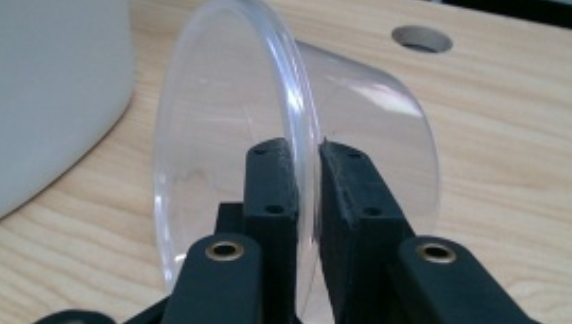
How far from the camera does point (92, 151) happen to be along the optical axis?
249 millimetres

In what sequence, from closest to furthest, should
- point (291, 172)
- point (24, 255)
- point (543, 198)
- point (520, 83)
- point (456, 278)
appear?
point (456, 278) → point (291, 172) → point (24, 255) → point (543, 198) → point (520, 83)

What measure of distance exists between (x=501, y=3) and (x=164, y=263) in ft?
6.552

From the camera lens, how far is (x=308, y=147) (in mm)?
105

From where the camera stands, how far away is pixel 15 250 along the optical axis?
7.74 inches

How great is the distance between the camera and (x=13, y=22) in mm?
175

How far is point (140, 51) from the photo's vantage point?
33.4cm

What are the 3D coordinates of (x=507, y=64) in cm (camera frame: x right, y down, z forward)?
(17.0, -7.5, 36.1)

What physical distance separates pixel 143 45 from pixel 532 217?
279mm

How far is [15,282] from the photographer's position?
0.185m

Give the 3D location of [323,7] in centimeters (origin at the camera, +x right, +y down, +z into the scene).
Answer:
(3.3, -14.0, 41.8)

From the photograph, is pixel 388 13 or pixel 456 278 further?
pixel 388 13

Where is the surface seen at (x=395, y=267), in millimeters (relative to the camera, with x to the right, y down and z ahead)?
(17, 17, 74)

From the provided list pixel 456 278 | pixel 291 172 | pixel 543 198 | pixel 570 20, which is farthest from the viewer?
pixel 570 20

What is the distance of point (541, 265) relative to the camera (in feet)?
0.705

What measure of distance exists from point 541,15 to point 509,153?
1.848 m

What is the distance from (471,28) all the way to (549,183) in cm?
19.6

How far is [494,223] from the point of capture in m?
0.232

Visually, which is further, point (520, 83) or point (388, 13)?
point (388, 13)

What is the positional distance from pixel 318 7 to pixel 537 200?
0.835 feet

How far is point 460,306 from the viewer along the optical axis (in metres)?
0.061

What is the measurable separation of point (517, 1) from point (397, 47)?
1.746 meters
